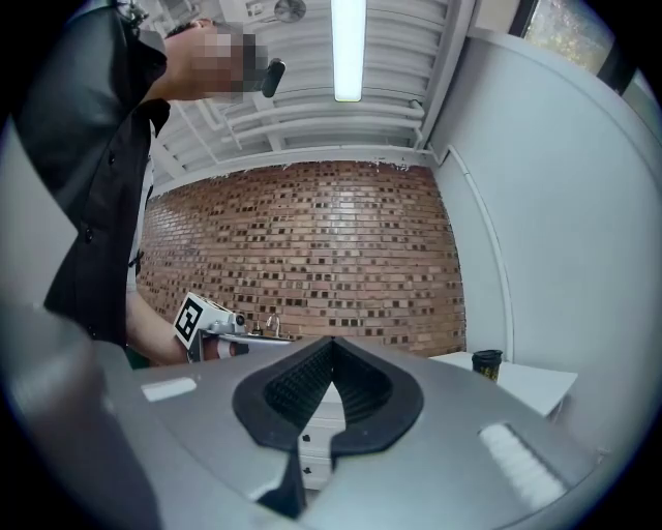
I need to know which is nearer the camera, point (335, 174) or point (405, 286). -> point (405, 286)
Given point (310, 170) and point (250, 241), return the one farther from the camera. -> point (310, 170)
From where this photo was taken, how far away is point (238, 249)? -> 116.6 cm
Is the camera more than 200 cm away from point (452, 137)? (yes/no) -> no
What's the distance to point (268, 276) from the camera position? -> 108.8 cm
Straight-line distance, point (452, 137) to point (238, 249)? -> 203.3 cm
